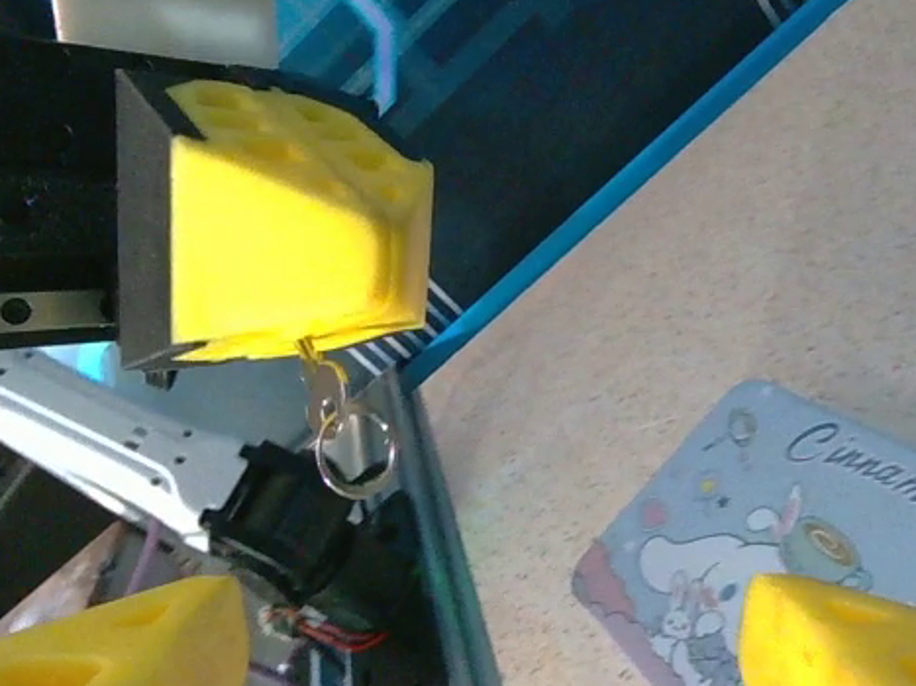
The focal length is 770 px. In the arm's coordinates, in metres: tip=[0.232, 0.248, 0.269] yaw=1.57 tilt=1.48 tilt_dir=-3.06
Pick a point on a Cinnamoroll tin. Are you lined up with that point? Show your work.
Cinnamoroll tin: pixel (869, 506)
Where the gripper would land if lowered straight down: below the image
Gap right in the image ≈ 0.028 m
Gap up in the image ≈ 0.134 m
Image right, in the arm's axes = (cos(yaw), sin(yaw)) = (cos(1.57), sin(1.57)) = (0.001, 1.000)
Image up, in the arm's axes = (-sin(yaw), cos(yaw)) = (-1.000, 0.001)
Move = gap right * image right + gap up * image up = 0.028 * (0.001, 1.000) + 0.134 * (-1.000, 0.001) = (-0.134, 0.028) m
New position = tip + move = (0.232, 0.248) + (-0.134, 0.028) = (0.098, 0.276) m
Length of the move = sqrt((-0.134)^2 + 0.028^2) = 0.137 m
Lined up (within 0.02 m)? 0.137 >= 0.02, so no
